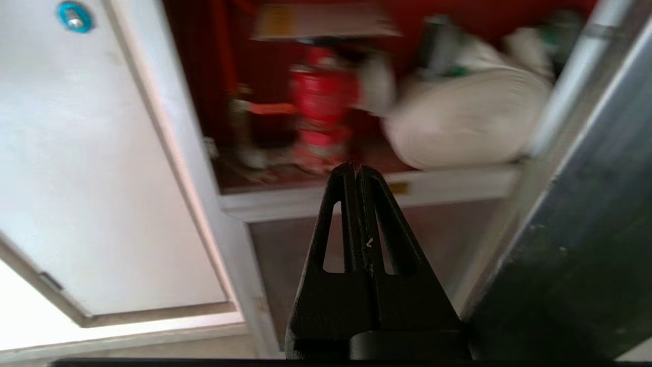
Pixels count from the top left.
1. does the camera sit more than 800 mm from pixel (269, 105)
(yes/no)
no
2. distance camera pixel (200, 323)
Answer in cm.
about 125.3 cm
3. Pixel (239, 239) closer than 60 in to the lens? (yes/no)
yes
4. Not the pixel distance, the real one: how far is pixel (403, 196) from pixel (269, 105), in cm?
about 31.2 cm
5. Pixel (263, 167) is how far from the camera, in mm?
about 632 mm
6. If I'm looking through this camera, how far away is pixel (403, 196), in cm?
about 65.2 cm
